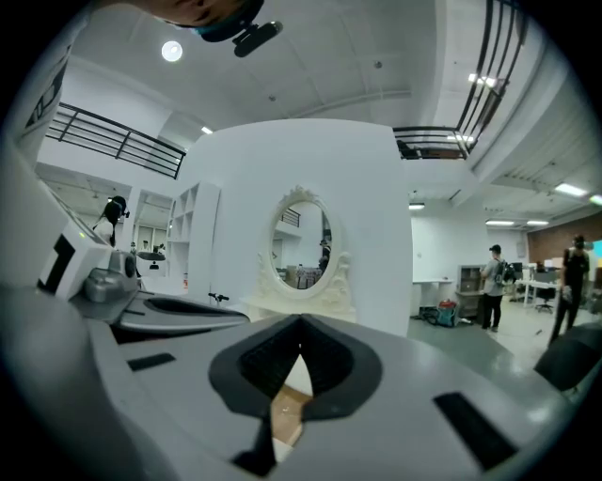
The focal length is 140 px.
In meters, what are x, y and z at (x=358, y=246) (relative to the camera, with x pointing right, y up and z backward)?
(0.311, -0.030, -0.729)

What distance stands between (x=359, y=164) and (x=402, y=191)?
30.1 centimetres

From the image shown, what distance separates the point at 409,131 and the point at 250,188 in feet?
10.651

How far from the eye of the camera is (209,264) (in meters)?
1.317

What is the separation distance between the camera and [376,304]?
64.8 centimetres

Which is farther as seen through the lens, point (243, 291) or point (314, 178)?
point (243, 291)

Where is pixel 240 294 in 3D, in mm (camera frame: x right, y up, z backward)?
(-498, -440, -1073)

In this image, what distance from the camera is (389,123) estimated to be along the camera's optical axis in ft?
10.513

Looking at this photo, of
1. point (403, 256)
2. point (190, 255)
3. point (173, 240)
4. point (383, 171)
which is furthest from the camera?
point (173, 240)

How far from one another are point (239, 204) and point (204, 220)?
1.457ft

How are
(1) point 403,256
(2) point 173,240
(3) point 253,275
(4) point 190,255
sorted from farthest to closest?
(2) point 173,240 → (4) point 190,255 → (3) point 253,275 → (1) point 403,256

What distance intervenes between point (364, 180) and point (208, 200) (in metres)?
1.464

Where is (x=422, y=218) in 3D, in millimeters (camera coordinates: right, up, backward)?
(2823, 527, -2669)

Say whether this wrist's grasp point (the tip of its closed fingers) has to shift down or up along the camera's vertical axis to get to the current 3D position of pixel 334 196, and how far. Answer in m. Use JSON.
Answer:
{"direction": "up", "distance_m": 0.321}

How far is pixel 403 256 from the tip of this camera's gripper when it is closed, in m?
0.748

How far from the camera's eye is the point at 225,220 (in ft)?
4.294

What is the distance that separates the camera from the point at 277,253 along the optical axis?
967 mm

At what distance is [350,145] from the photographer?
2.696ft

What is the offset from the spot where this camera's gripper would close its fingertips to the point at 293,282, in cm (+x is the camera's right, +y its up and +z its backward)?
(-3.8, -21.1, -77.6)

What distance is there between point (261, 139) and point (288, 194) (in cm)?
88.0

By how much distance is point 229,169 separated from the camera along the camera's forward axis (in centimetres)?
142.5

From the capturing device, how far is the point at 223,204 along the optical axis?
1.371 m

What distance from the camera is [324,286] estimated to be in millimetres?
748

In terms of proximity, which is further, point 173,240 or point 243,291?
point 173,240

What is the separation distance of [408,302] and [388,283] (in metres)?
0.148

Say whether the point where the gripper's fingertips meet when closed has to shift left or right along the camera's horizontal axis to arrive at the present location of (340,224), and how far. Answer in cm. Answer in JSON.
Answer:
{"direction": "right", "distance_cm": 23.4}
